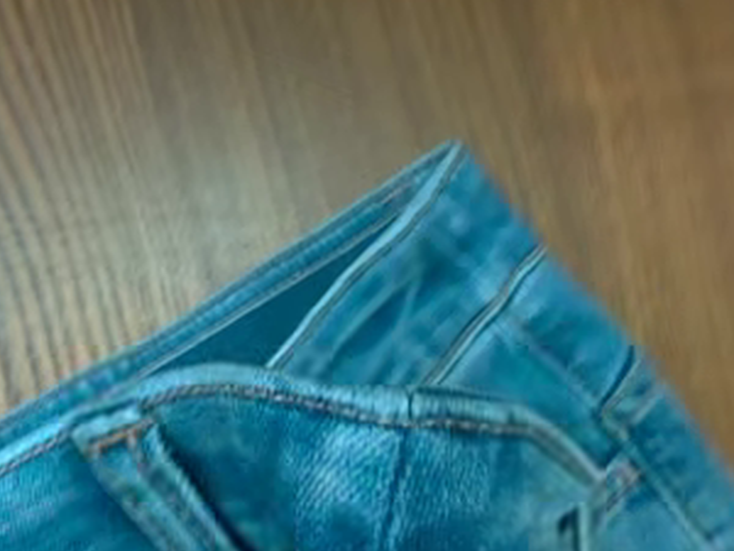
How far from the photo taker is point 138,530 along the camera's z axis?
19.9 centimetres

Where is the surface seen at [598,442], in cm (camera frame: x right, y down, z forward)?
(7.0, 5.0, 23.6)

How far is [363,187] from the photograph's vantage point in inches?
9.21

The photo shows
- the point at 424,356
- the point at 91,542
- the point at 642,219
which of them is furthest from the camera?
the point at 642,219

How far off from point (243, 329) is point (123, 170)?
0.054 metres

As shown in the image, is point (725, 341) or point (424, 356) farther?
point (725, 341)

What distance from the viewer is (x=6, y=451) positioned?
19.8 cm

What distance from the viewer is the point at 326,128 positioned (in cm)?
23.4

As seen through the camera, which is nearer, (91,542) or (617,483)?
(91,542)

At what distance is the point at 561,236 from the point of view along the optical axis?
0.246 m

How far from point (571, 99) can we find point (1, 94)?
6.58 inches

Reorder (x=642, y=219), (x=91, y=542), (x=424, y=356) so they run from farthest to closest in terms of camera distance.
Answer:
(x=642, y=219), (x=424, y=356), (x=91, y=542)

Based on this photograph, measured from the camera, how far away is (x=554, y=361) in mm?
237

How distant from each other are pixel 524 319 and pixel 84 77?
0.467 feet

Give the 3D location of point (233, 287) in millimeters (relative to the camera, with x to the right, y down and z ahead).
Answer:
(-37, 4, 220)

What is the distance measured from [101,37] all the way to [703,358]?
0.673 feet

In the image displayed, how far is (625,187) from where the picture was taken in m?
0.254

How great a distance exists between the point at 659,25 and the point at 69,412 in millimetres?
219

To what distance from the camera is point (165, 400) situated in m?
0.205

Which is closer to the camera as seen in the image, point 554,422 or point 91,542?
point 91,542

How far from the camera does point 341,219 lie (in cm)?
23.1

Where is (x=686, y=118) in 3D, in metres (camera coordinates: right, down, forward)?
(0.105, -0.051, 0.263)
